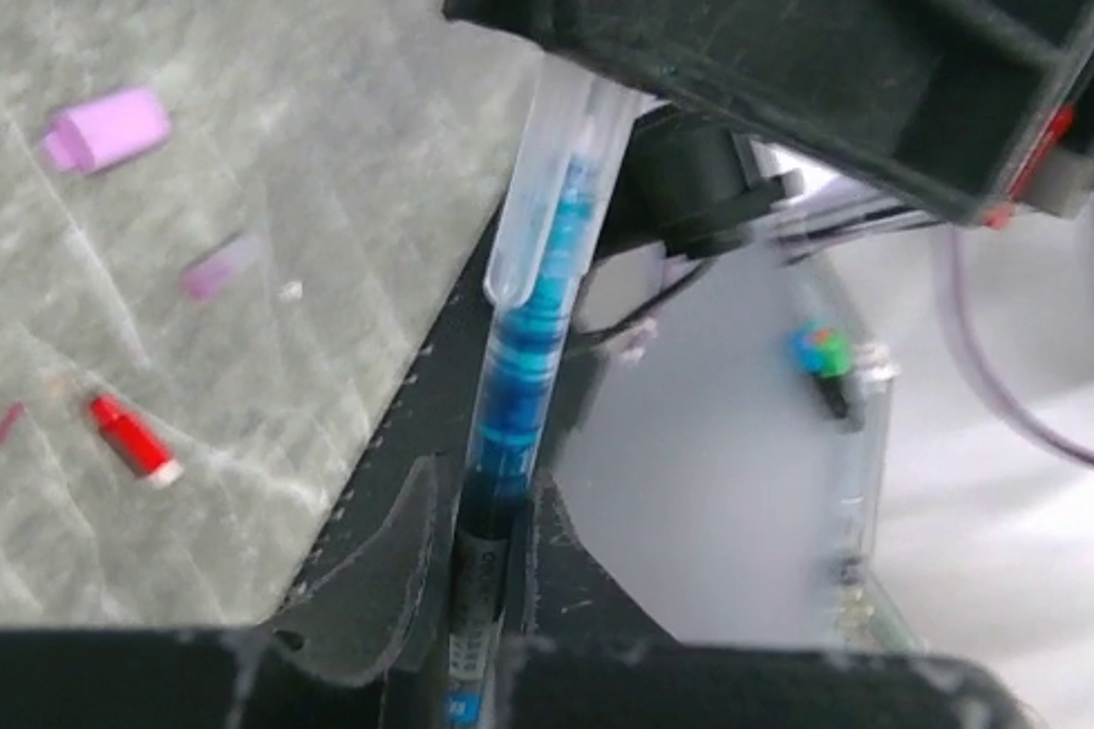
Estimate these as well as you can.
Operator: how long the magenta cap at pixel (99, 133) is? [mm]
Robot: 46 millimetres.
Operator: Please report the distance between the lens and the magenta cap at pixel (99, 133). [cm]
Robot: 32.7 centimetres.
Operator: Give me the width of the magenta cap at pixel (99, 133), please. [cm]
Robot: 2.5 centimetres.
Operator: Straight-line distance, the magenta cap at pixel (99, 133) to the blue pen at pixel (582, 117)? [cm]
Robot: 29.5 centimetres.
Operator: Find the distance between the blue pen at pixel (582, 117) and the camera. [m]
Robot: 0.094 metres.
